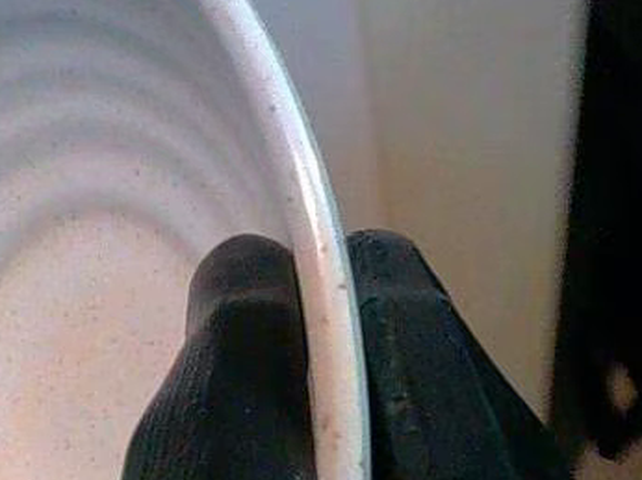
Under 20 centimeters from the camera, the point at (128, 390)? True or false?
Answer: true
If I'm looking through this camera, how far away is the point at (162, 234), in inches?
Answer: around 5.0 inches
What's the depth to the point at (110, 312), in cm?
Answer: around 13.2 centimeters
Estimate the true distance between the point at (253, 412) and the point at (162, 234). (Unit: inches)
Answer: around 2.7 inches
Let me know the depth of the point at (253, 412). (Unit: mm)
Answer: around 62 millimeters
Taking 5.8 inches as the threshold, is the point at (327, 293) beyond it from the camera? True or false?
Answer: false
